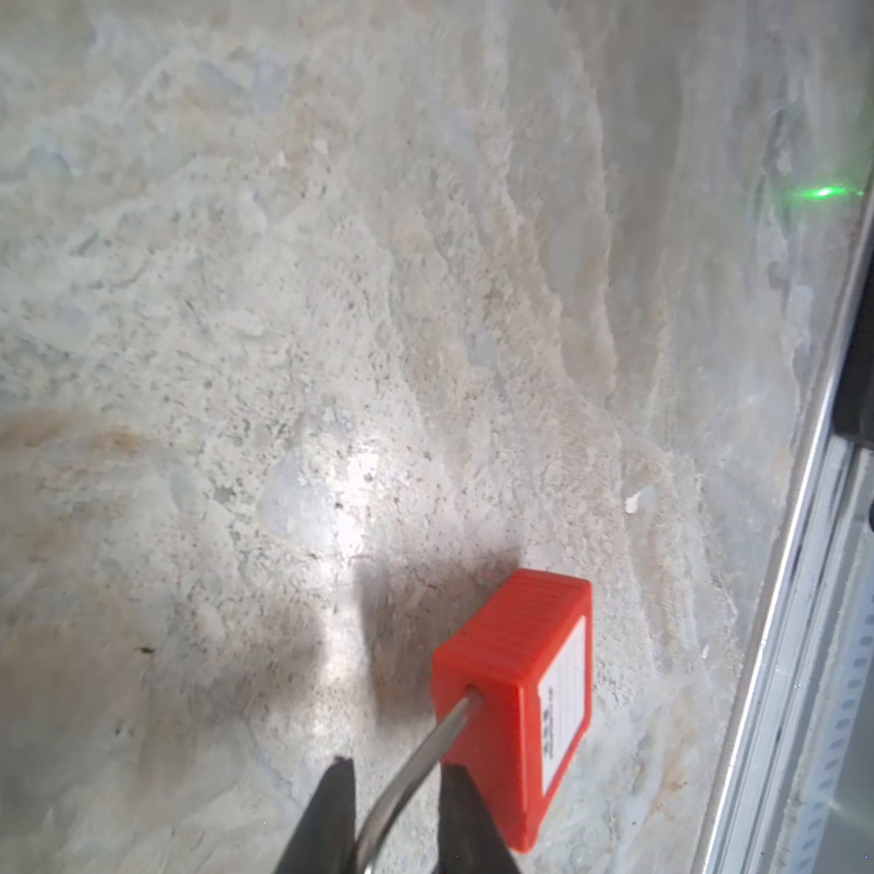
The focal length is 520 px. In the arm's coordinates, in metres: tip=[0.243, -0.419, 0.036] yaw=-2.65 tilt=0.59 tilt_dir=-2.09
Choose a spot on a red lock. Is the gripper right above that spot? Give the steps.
Red lock: pixel (517, 656)
Going straight down, the gripper lands at: (333, 714)
Error right in the picture ≈ 0.027 m
Error up in the picture ≈ 0.018 m
Picture right, in the arm's axes = (cos(yaw), sin(yaw)) = (cos(-2.65), sin(-2.65)) = (-0.882, -0.472)
Picture up, in the arm's axes = (-sin(yaw), cos(yaw)) = (0.472, -0.882)
Move = error right · picture right + error up · picture up = 0.027 · (-0.882, -0.472) + 0.018 · (0.472, -0.882) = (-0.015, -0.029) m
Goal = tip + move = (0.243, -0.419) + (-0.015, -0.029) = (0.228, -0.448) m
Distance to move = √((-0.015)² + (-0.029)²) = 0.033 m
Lined up (within 0.02 m)? 0.033 ≥ 0.02, so no
